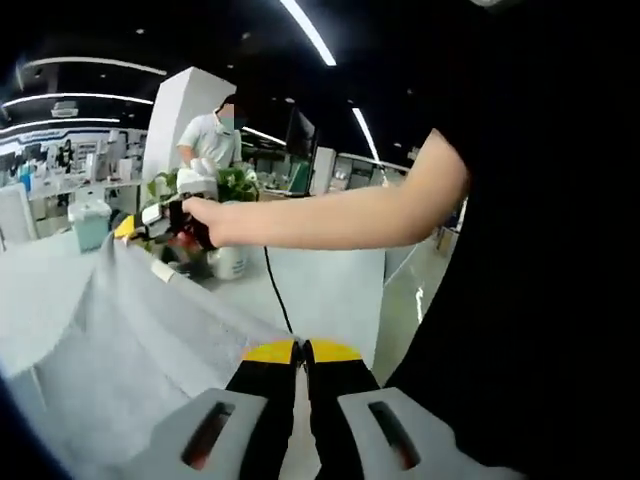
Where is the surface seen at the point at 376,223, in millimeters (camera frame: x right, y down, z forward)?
(78, -23, 241)

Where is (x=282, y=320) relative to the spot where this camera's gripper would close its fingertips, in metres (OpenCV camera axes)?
(-0.058, 0.119, 0.316)

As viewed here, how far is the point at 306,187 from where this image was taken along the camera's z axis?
178.2 cm

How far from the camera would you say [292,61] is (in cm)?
210.9

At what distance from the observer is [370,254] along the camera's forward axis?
1.048 m

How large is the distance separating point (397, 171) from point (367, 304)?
6.308 meters

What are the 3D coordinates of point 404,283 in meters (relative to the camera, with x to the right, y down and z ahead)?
(1.397, 0.602, 2.883)

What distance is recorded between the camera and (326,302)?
55.0 centimetres

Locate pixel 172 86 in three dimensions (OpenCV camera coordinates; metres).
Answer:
(-2.220, -2.522, 2.152)

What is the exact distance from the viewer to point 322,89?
2.832 metres

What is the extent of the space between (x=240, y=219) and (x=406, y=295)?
2.768 m

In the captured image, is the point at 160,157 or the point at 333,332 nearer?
the point at 333,332

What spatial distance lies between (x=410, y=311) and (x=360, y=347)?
7.108 feet

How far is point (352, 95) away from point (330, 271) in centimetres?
334.9

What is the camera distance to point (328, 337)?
1.363 feet

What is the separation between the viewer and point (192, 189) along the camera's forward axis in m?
0.275

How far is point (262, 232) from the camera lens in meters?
0.262

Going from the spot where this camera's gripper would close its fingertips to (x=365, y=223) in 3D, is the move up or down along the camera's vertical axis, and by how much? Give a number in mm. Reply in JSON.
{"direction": "up", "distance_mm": 73}

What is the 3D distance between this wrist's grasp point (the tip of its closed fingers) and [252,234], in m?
0.169

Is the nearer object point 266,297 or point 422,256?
point 266,297

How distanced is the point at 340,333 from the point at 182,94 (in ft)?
11.323

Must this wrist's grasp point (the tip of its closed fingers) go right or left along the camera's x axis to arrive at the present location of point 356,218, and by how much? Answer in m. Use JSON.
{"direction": "right", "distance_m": 0.057}

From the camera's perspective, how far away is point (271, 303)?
1.620 ft

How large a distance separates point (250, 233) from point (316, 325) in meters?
0.283

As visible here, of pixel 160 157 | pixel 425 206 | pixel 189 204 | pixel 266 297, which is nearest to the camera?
pixel 425 206

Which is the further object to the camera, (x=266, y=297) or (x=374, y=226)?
(x=266, y=297)

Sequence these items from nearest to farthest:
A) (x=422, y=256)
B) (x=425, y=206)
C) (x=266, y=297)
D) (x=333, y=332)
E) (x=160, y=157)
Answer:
(x=425, y=206)
(x=333, y=332)
(x=266, y=297)
(x=160, y=157)
(x=422, y=256)
